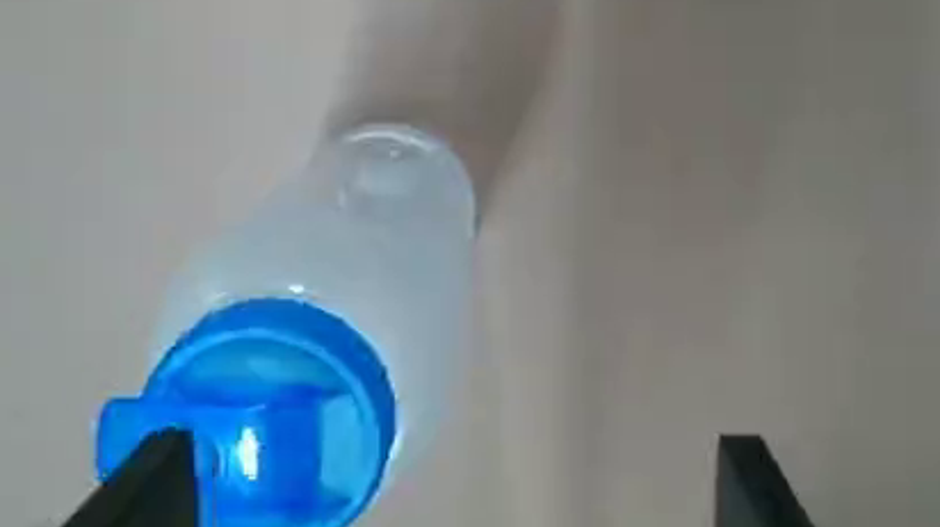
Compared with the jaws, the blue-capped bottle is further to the left in the image.
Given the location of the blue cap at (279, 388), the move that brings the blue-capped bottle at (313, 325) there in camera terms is 0.006 m to the left, 0.013 m down and 0.010 m back.
